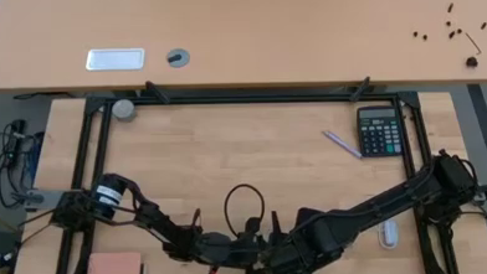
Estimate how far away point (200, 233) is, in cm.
89.0
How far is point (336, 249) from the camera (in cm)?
64.8
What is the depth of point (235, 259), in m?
0.89
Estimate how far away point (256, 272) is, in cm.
90.8
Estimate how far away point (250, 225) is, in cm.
94.3
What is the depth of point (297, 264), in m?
0.70
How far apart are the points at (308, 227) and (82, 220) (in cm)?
54.0
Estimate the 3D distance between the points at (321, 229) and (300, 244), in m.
0.06
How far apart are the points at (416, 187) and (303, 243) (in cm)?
21.0
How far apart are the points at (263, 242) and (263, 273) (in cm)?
7.1
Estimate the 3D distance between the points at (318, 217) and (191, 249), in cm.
34.1
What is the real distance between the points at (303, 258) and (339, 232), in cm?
8.5
